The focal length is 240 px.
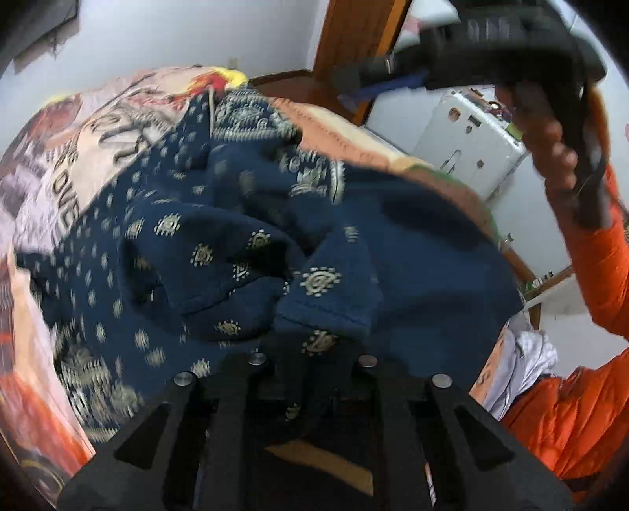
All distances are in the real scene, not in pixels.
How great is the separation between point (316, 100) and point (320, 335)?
1.947 meters

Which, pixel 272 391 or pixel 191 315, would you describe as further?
pixel 191 315

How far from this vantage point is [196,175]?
214 millimetres

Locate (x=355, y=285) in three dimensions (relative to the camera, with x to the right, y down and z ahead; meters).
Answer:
(0.016, 0.013, 0.096)

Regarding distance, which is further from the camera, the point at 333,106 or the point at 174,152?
the point at 333,106

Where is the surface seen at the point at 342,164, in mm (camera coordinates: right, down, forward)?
(28, -94, 240)

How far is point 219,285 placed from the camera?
0.118 m

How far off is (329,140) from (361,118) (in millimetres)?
1174

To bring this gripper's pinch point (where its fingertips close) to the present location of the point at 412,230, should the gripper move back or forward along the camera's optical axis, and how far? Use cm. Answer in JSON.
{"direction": "forward", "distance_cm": 5.0}

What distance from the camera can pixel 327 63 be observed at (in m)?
1.687

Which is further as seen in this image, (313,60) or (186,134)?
(313,60)

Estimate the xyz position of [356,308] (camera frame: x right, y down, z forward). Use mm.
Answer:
(16, 22, 92)

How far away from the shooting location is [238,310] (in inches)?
4.66

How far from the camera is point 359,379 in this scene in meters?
0.075

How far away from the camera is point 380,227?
0.593 ft

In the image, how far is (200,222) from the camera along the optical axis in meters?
0.114

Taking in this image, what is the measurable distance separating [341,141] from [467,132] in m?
0.665

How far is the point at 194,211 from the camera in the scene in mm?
114

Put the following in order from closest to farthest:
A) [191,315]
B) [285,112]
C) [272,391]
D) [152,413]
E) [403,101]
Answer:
[152,413] < [272,391] < [191,315] < [285,112] < [403,101]

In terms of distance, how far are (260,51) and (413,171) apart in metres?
1.930

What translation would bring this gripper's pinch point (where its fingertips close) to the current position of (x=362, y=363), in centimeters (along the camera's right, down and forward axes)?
(1.7, 0.3, -5.4)

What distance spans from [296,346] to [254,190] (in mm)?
114

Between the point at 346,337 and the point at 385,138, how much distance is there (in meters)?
1.430

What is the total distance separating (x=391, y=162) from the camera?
12.82 inches

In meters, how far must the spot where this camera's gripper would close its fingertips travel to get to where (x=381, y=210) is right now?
0.107

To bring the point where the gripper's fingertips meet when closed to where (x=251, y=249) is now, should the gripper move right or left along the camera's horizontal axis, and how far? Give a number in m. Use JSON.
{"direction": "left", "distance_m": 0.033}

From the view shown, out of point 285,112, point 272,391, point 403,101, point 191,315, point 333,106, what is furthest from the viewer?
point 333,106
